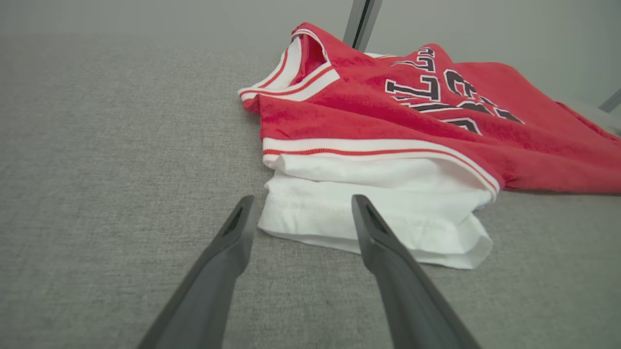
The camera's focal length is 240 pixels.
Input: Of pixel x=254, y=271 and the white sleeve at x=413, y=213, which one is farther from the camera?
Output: The white sleeve at x=413, y=213
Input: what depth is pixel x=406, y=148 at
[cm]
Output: Approximately 14.9 cm
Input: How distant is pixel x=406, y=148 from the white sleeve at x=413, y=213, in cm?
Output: Approximately 4.3 cm
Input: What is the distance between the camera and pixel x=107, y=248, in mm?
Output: Approximately 102 mm
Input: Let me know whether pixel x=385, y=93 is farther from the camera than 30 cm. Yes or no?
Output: No
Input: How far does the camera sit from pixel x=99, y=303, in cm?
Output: Approximately 9.0 cm
